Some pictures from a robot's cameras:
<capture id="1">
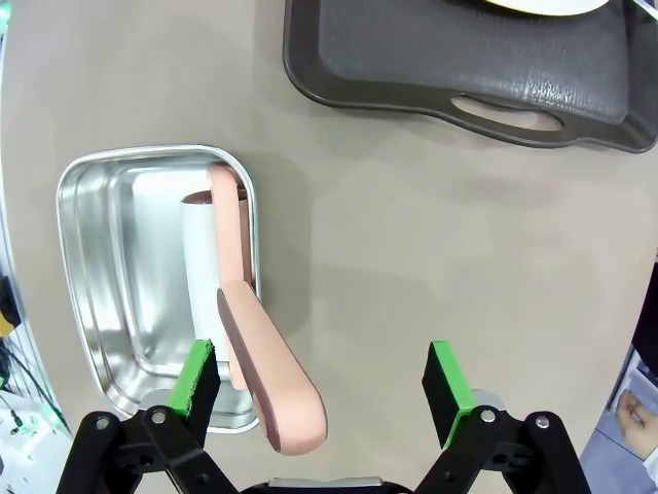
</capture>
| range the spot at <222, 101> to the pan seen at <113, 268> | 6 inches. |
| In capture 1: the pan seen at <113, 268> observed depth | 9 inches. |
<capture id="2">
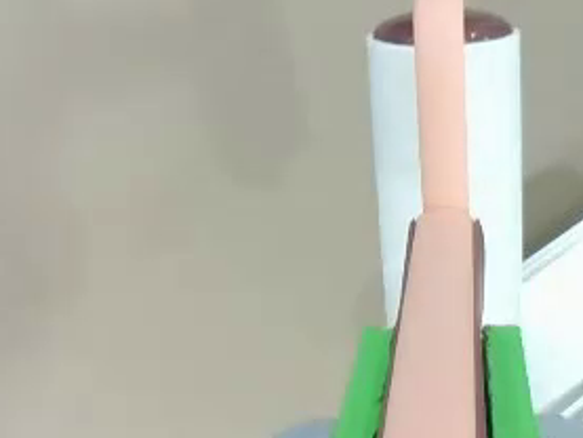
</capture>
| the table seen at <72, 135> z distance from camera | 15 inches. |
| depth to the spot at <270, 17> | 16 inches. |
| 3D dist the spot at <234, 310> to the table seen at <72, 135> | 5 inches. |
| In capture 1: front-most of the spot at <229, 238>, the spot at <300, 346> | The spot at <229, 238>. |
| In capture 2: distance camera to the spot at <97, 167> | 15 inches. |
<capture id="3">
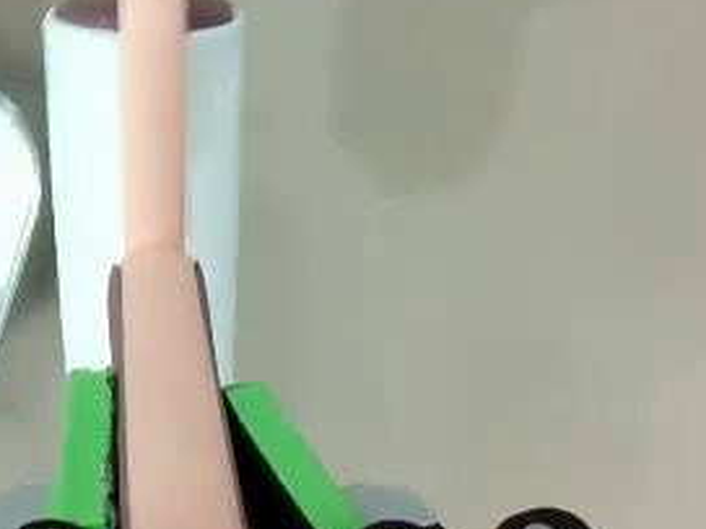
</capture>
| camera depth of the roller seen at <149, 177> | 6 inches. |
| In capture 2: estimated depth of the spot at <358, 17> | 17 inches. |
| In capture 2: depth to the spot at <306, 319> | 16 inches. |
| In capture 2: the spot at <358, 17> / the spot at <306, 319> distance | 7 inches. |
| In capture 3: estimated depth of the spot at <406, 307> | 14 inches. |
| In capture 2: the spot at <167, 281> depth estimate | 16 inches. |
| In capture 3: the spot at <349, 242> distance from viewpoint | 14 inches. |
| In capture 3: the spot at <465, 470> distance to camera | 15 inches. |
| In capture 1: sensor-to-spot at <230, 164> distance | 7 inches. |
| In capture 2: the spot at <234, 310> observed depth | 16 inches. |
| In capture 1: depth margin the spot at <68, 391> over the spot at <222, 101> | 3 inches. |
